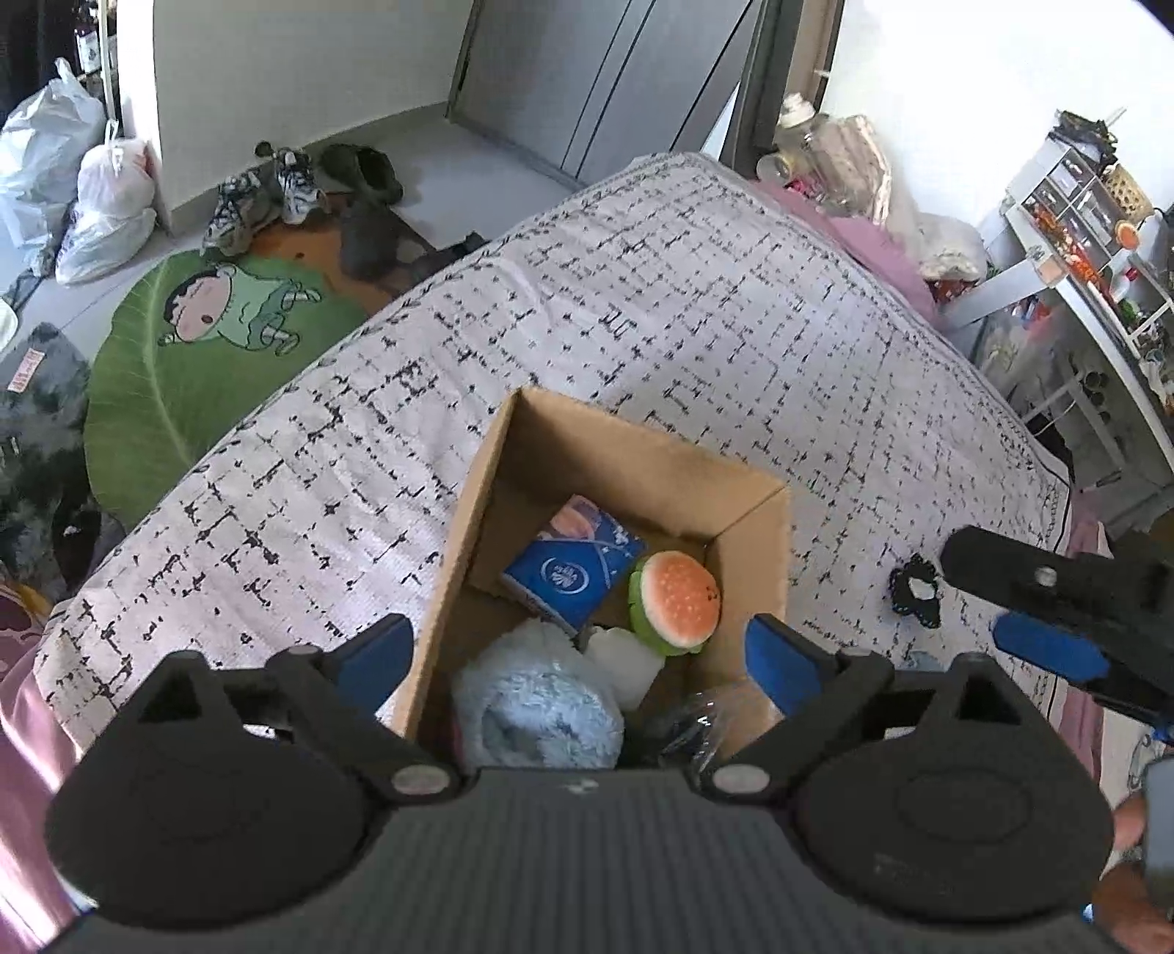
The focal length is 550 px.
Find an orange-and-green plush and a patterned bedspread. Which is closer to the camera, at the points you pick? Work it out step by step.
Orange-and-green plush: pixel (674, 601), depth ≈ 28.9 cm
Patterned bedspread: pixel (666, 299), depth ≈ 47.3 cm
Comparison: 28.9 < 47.3
Answer: orange-and-green plush
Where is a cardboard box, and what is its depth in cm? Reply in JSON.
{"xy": [548, 448], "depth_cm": 29.5}
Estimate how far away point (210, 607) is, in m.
0.237
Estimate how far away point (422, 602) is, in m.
0.291
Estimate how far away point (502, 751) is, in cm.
21.2
